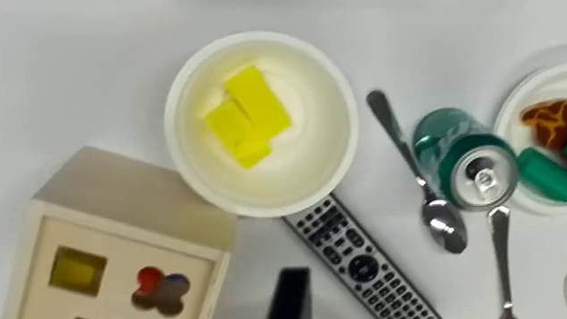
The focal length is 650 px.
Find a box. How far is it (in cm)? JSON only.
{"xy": [126, 244], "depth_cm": 48.0}
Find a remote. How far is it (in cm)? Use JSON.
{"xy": [327, 228], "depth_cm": 61.7}
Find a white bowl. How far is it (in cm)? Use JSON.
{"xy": [288, 182], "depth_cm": 58.7}
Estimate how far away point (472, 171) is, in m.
0.51
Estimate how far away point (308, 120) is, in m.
0.59
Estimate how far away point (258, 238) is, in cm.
62.9
